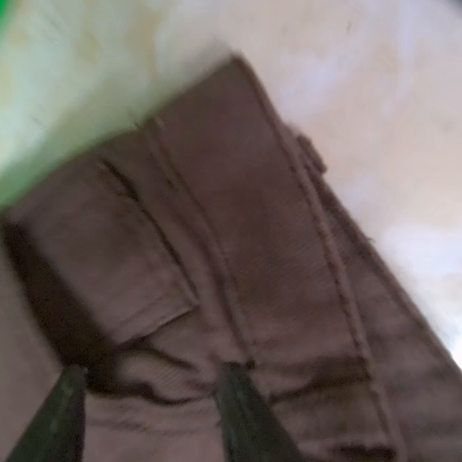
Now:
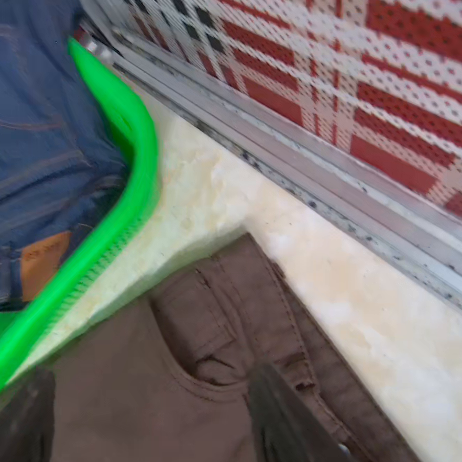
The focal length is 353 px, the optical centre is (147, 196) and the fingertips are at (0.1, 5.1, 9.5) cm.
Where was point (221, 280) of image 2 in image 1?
[165, 184]
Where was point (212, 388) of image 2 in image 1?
[147, 410]
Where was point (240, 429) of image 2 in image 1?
out of view
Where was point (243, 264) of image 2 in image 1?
[220, 144]
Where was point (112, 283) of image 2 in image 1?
out of view
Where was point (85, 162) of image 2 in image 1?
out of view
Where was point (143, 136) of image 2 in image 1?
out of view
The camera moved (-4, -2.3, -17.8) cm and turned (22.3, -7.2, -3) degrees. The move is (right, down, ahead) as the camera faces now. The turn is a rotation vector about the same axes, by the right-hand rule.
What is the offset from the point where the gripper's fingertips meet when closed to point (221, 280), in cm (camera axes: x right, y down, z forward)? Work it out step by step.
Match in image 1: (165, 184)
Lens distortion: small, but non-square pixels can throw off triangulation
Depth by eye: about 28.3 cm
Right of the camera: about 6.0 cm
Down from the camera: about 6.2 cm
Offset = (right, down, depth) - fingertips = (6.0, 6.2, 28.3) - (0.1, 5.1, 9.5) = (5.9, 1.1, 18.8) cm
Between the fingers? no
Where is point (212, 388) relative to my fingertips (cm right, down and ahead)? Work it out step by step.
Match in image 1: (147, 410)
Lens distortion: small
With the camera's turn undone = (147, 410) rotated by (-22.3, 7.2, 3) degrees = (181, 678)
Shift in y = 678 - 388 = 290 px
Pixels from centre = 678 - 196 = 482 px
Depth = (focal length * move down - pixels from centre * move ahead) / shift = (353 * (-2.3) - 482 * (-17.8)) / 290 = (-811.9 - (-8579.6)) / 290 = 7767.7 / 290 = 26.8 cm
Right of the camera: about 4.9 cm
Down from the camera: about 13.6 cm
Offset = (right, down, depth) - fingertips = (4.9, 13.6, 26.8) - (0.1, 5.1, 9.5) = (4.8, 8.5, 17.3) cm
Between the fingers? no
